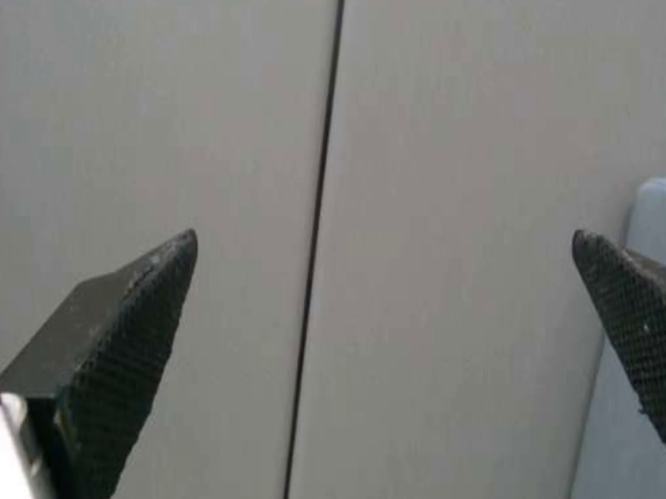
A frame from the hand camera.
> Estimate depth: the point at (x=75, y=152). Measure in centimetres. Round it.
approx. 54 centimetres
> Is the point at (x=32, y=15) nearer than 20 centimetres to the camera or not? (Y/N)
N
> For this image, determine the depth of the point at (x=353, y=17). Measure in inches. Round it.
approx. 20 inches
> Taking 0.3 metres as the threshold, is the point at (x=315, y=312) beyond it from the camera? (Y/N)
Y
